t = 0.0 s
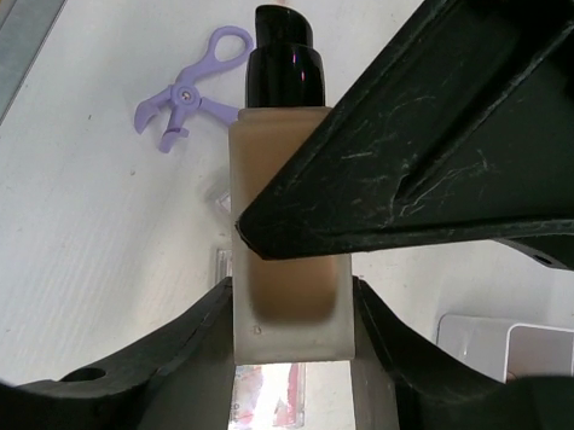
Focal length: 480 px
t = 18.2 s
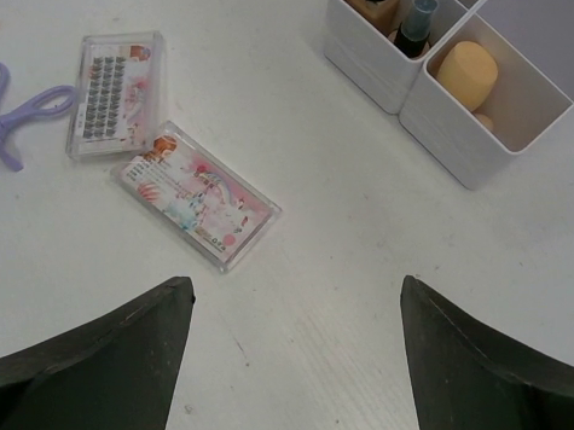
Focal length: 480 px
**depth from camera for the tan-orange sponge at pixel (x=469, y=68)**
12.7 inches

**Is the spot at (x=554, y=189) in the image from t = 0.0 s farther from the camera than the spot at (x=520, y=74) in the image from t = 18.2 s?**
nope

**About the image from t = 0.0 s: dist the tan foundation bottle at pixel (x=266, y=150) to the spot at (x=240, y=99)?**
8.1 inches

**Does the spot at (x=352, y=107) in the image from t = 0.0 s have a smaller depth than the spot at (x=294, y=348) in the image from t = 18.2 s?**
yep

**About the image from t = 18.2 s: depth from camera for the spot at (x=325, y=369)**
12.9 inches

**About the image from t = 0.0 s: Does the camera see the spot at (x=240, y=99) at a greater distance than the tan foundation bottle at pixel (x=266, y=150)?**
yep

